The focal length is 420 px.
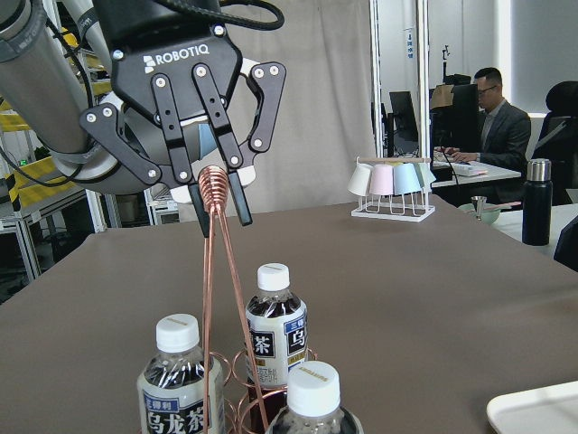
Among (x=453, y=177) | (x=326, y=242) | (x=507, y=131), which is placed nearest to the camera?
(x=326, y=242)

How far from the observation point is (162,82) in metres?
0.265

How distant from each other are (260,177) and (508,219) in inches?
44.50

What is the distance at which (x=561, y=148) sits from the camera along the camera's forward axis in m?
2.685

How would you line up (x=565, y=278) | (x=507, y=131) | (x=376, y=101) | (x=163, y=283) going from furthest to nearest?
(x=507, y=131)
(x=376, y=101)
(x=163, y=283)
(x=565, y=278)

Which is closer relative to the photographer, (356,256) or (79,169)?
(79,169)

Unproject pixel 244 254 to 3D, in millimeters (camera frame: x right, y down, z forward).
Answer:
(-120, 102, 1096)

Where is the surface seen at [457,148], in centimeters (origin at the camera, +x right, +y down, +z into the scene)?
(92.9, -37.2, 232.0)

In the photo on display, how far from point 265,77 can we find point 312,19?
72.57 inches

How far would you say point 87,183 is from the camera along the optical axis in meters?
0.590

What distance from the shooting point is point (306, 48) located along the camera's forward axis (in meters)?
1.965

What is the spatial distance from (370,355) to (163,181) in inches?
17.85

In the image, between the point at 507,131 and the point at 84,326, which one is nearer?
the point at 84,326

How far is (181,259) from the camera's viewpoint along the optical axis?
43.59 inches

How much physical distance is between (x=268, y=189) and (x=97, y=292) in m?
1.242

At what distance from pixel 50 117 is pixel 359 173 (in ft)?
3.061

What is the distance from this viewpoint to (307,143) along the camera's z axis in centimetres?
207.5

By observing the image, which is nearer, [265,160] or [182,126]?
[182,126]

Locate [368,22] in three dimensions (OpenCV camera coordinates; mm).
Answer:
(367, -901, 1944)

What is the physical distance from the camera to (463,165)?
2.376 meters

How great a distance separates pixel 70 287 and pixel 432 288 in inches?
32.25

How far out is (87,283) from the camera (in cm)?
101.0

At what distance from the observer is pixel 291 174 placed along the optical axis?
2.100 meters
